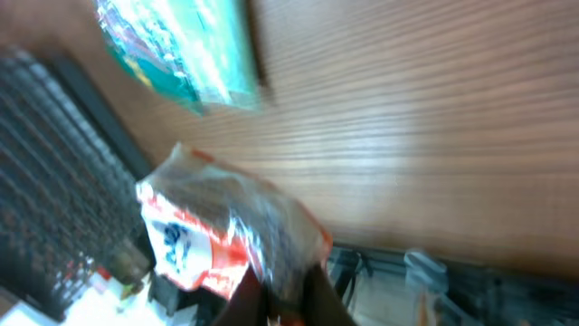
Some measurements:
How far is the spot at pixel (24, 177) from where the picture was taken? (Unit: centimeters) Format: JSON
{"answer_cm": 43.1}
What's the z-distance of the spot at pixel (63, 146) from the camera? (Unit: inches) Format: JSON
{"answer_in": 18.8}
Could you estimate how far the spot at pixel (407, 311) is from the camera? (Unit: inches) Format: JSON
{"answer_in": 15.1}
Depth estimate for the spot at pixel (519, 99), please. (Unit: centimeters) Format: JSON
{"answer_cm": 18.6}
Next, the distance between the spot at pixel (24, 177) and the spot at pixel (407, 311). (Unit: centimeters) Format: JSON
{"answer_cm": 57.6}
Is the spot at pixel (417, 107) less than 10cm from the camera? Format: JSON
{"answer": false}
